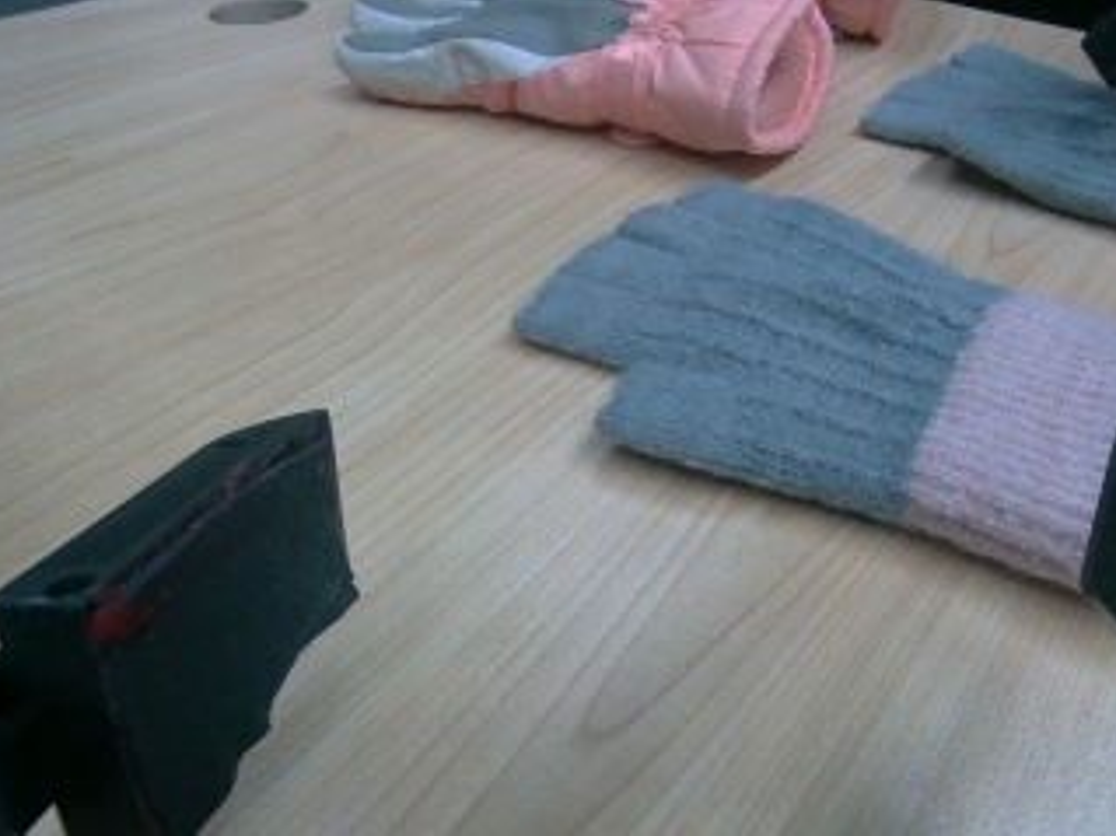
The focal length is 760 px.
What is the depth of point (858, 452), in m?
0.152
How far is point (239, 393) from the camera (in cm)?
18.1
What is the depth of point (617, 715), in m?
0.125
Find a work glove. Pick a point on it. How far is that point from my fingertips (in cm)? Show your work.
Where the fingertips would meet: pixel (712, 460), depth ≈ 11.2 cm
Work glove: pixel (697, 71), depth ≈ 24.3 cm
Ahead = object depth − fingertip depth = 24.3 − 11.2 = 13.1 cm
Right of the fingertips ≈ 0.8 cm
Down from the fingertips ≈ -11.7 cm
Total distance = √(ahead² + right² + down²) = √(13.1² + 0.8² + (-11.7)²) = 17.6 cm
